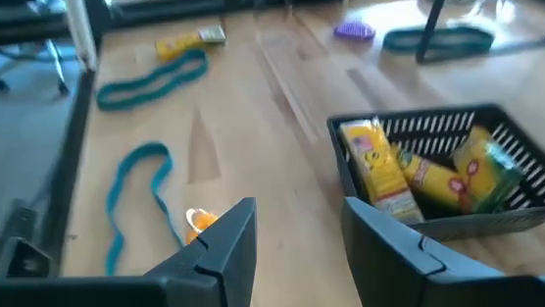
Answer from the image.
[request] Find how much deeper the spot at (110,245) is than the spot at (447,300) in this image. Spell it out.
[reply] One hundred ninety-nine millimetres
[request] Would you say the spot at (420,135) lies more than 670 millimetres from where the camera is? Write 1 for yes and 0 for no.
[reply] 0
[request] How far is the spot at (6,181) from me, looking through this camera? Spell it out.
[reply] One thousand three hundred forty-eight millimetres
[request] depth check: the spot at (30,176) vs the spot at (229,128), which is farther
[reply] The spot at (30,176)
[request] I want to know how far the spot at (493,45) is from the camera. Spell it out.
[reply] Four hundred forty-five millimetres
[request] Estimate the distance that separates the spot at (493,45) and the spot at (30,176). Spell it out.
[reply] One thousand six hundred sixty millimetres
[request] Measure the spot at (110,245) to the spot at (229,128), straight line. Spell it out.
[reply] One hundred fifty-nine millimetres
